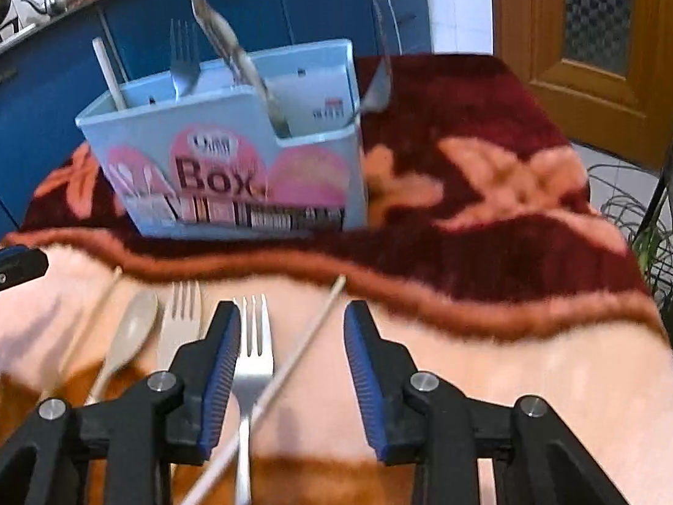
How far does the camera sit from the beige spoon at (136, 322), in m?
Its depth is about 0.216 m.

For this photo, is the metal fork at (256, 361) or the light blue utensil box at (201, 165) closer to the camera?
The metal fork is closest.

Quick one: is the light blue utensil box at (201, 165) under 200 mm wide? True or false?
true

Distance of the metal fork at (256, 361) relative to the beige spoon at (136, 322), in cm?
Close to 8.5 cm.

